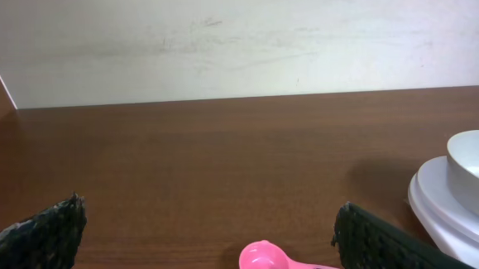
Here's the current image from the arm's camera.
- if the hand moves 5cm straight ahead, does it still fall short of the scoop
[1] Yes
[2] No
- 1
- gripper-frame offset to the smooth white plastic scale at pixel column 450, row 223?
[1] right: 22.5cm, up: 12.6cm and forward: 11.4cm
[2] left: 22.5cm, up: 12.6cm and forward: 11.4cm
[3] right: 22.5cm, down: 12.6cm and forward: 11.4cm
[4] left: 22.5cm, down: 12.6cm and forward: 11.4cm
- 3
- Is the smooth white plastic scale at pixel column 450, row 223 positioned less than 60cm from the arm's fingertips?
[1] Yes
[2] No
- 1
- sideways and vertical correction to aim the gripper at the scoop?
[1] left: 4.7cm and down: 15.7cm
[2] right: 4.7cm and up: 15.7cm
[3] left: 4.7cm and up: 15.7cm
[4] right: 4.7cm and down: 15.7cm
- 4
